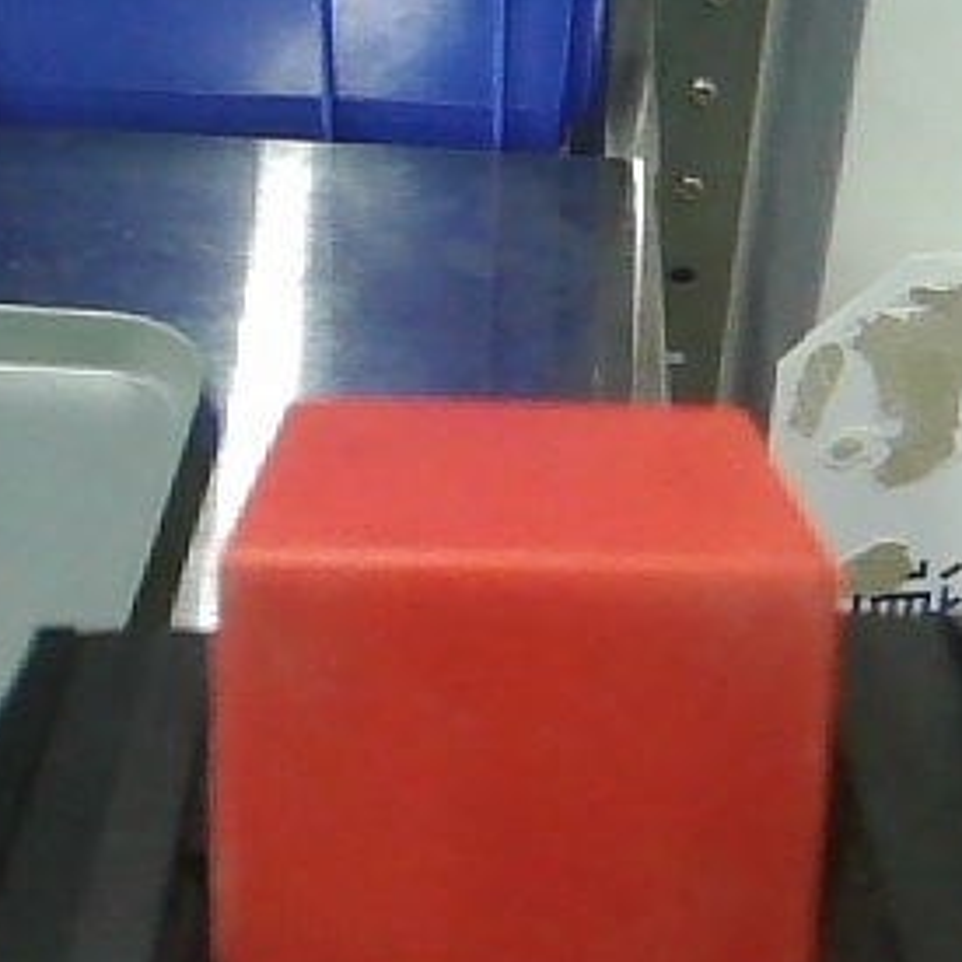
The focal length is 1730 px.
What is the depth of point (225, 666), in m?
0.090
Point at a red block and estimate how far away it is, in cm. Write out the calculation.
Pixel: (529, 634)
Edge pixels: (216, 759), (828, 770)
Apparent size = √((828 - 216)² + (770 - 759)²) = 612 px
Real size ≈ 3.2 cm
Depth = focal length · real size / apparent size = 1730 · 3.2 / 612 = 9.0 cm
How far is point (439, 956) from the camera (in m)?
0.093
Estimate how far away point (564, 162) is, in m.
0.629
